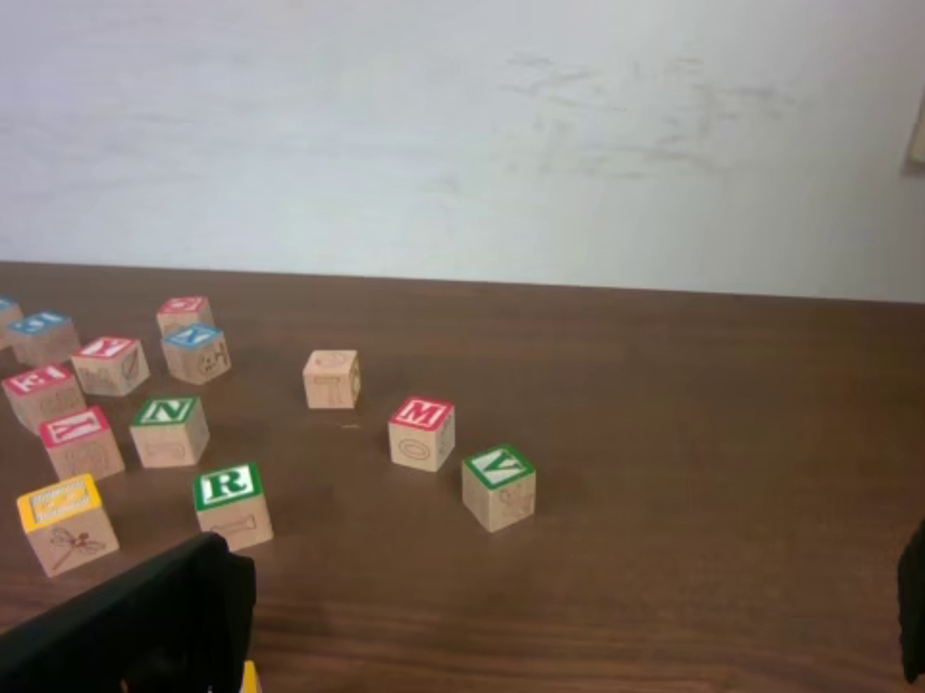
**Suppose a detector swapped the horizontal pixel positions of the cube at (230, 501) and the block at (62, 516), with x growing rightward. Would the x-value it gives the block at (62, 516) be too large or too small?
(A) too small
(B) too large**
(B)

**To widen the gap between the block at (62, 516) and the cube at (230, 501) by moving only the cube at (230, 501), should it be shoved left or right in the image?
(A) left
(B) right**
(B)

